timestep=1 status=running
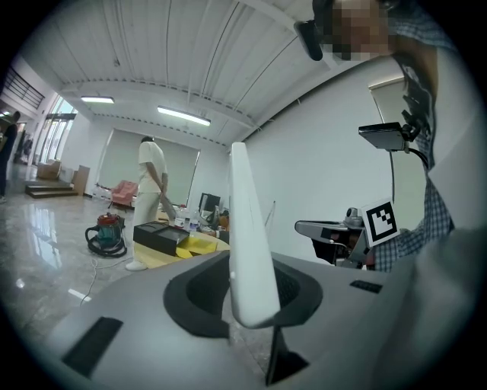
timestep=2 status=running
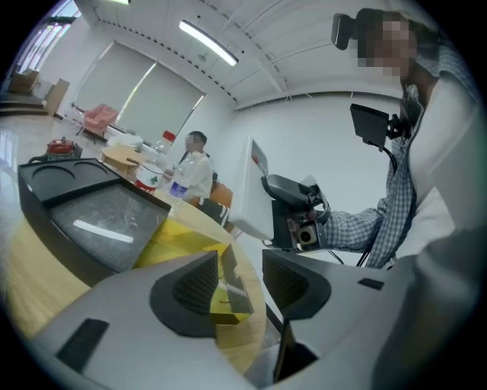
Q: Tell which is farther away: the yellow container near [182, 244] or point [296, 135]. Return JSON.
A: {"value": "point [296, 135]"}
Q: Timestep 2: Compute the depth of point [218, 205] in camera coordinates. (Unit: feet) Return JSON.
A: {"value_ft": 4.3}
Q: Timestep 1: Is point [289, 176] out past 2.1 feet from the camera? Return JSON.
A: {"value": true}
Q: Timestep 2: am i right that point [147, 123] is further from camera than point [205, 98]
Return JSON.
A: {"value": false}
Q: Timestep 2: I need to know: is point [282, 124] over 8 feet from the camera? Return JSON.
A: {"value": false}
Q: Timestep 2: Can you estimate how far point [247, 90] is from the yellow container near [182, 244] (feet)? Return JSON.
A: {"value_ft": 11.3}
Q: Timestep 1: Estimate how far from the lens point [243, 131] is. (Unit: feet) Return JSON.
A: {"value_ft": 9.8}
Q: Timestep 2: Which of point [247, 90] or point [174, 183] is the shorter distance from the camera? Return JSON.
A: {"value": "point [174, 183]"}
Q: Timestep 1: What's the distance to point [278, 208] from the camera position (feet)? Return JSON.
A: {"value_ft": 5.1}
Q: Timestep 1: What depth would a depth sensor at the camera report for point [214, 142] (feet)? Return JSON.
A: {"value_ft": 13.2}
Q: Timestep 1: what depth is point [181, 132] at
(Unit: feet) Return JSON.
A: {"value_ft": 11.5}
